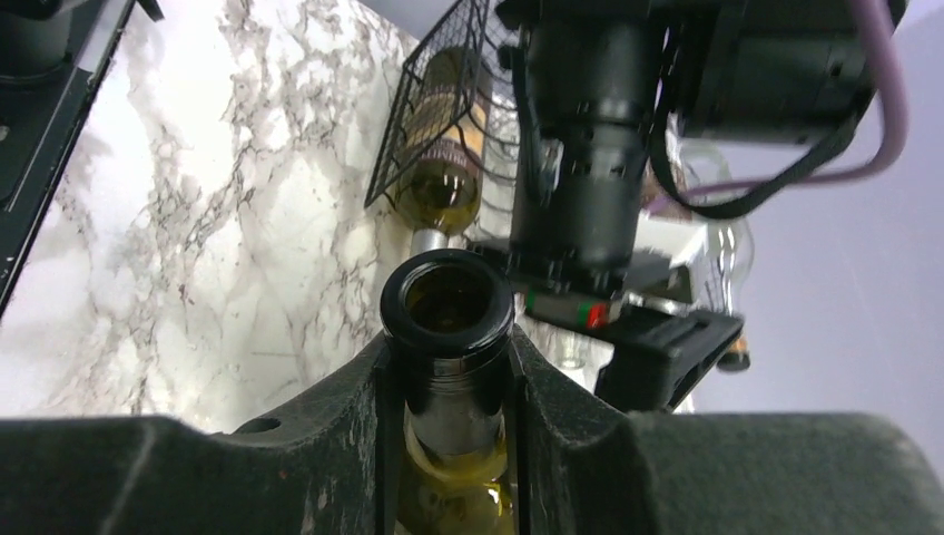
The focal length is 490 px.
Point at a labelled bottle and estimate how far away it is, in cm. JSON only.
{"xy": [438, 188], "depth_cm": 39.2}
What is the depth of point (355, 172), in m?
0.427
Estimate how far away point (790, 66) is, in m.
0.171
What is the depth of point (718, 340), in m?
0.188
